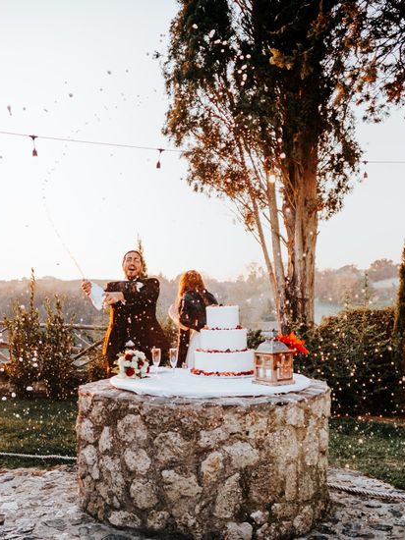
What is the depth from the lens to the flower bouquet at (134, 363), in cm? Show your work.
Edges: (116, 362), (149, 363)
Real span across the view ≈ 29.1 cm
Span in the image = √((149 − 116)² + (363 − 362)²) = 33 px
Focal length ≈ 520 px
Depth = focal length × real span / span in the image = 520 × 29.1 / 33 = 458.5 cm
